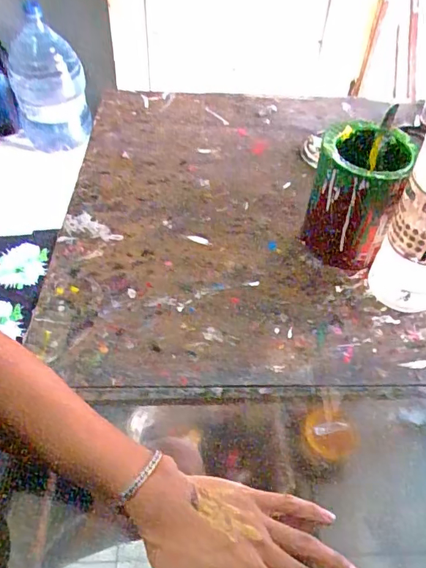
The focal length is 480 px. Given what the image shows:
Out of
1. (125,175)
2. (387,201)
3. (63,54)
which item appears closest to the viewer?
(387,201)

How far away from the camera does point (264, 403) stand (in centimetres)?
47.5

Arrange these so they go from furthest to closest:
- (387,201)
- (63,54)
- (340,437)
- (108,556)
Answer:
(63,54)
(108,556)
(387,201)
(340,437)

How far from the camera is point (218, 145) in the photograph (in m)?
0.762

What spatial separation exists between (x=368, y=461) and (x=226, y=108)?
0.630 metres

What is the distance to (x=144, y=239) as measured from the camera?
604 millimetres

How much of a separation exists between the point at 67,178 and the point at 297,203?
4.528 ft

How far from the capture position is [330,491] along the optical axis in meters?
0.449

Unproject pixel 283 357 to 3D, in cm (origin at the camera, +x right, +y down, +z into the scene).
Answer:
(7.4, 7.8, 49.8)

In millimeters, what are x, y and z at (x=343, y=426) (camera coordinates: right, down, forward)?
(125, 136, 448)

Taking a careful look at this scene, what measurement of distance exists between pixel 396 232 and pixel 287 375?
0.186 metres

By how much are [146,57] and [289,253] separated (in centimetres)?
191.6

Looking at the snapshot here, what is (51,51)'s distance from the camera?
5.235 feet

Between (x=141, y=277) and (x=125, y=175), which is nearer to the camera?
(x=141, y=277)

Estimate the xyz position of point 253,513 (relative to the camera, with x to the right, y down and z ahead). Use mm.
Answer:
(32, 178, 367)

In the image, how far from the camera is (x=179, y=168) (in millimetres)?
712

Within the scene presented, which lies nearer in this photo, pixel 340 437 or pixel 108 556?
pixel 340 437

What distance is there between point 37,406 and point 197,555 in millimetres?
158

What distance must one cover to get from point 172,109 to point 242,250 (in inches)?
13.72

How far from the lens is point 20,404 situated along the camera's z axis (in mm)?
357

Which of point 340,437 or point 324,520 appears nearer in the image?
point 324,520

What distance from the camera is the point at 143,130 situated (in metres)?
0.786

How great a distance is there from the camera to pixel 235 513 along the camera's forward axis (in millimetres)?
359
